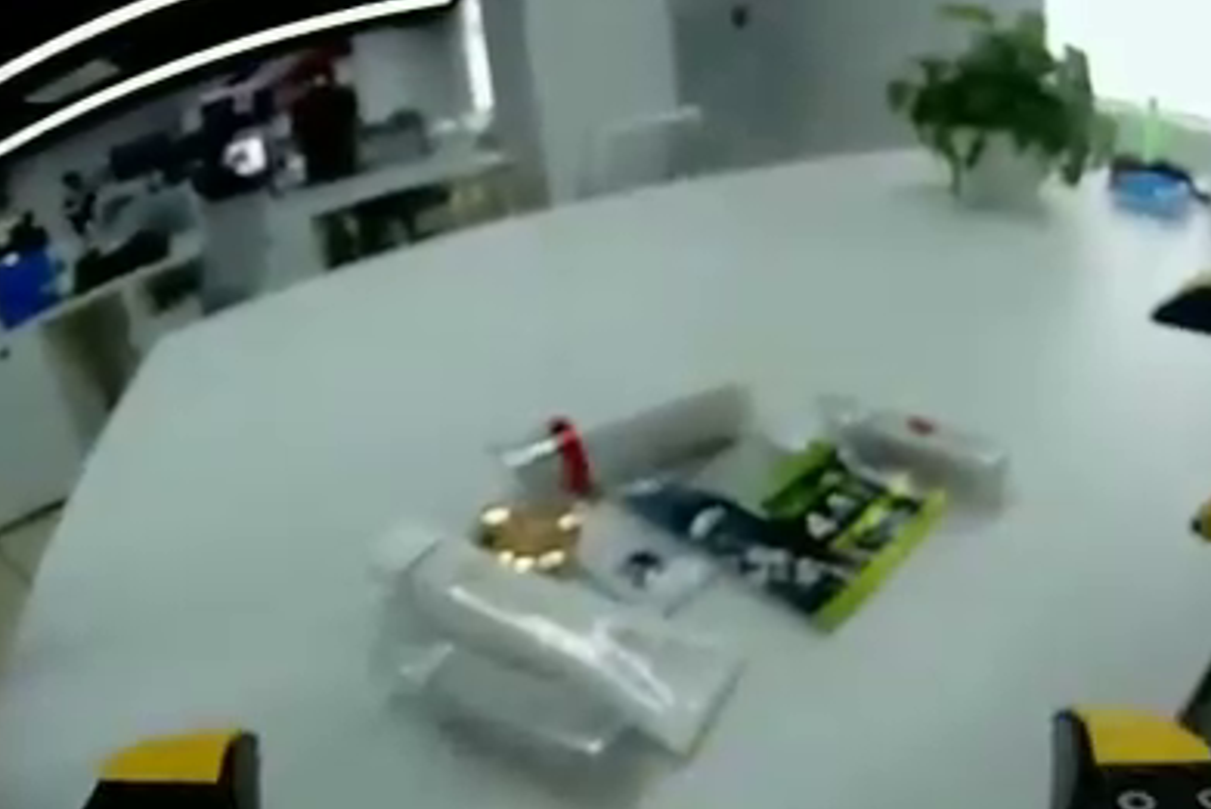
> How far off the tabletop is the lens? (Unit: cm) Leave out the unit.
22.5
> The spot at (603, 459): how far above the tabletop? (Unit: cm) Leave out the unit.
2.1
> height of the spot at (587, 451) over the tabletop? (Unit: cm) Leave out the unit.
2.9
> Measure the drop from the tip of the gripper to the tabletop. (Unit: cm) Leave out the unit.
12.0
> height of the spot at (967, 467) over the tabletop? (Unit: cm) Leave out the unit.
2.4
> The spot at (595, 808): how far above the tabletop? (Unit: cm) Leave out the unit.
0.0
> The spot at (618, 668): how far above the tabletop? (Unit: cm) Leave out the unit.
1.6
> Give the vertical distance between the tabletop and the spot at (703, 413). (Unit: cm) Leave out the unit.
2.7
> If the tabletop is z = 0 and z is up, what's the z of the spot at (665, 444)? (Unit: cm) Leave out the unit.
1.7
